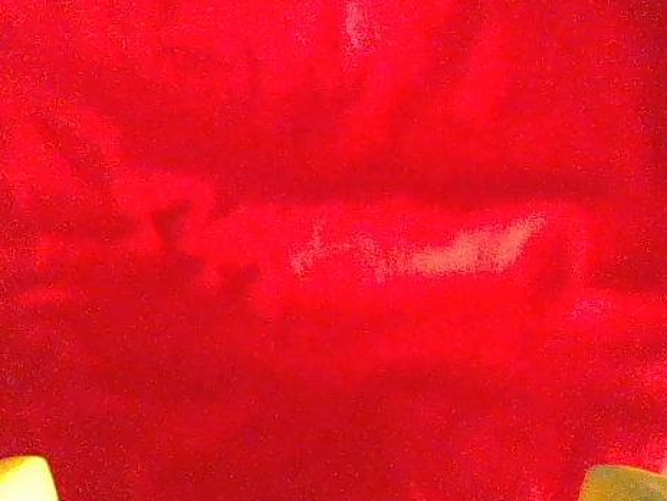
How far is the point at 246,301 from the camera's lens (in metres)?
0.196

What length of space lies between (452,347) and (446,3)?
0.126m

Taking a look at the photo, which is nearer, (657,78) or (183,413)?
(183,413)

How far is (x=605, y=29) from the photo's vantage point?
216mm

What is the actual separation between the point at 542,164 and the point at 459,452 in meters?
0.108

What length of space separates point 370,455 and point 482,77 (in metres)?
0.142

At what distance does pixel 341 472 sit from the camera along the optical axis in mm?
189

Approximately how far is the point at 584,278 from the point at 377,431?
0.305ft

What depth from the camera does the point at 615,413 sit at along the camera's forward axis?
19.9 cm

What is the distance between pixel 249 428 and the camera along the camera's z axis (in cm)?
19.0

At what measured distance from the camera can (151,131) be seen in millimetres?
200

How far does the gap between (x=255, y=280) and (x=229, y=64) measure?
7.9 centimetres

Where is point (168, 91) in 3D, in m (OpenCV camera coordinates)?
(-0.060, -0.058, 0.204)

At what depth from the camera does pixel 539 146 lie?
0.210 m

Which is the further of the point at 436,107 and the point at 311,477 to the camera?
the point at 436,107

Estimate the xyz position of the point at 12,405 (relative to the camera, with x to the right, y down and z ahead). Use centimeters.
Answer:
(-11.0, 5.3, 18.3)

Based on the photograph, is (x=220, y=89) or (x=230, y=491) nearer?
(x=230, y=491)

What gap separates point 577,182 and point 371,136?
77 millimetres

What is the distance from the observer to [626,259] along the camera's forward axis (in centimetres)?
20.8

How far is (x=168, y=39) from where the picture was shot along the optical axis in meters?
0.205

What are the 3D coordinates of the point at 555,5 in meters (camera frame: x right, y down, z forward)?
(0.082, -0.090, 0.216)
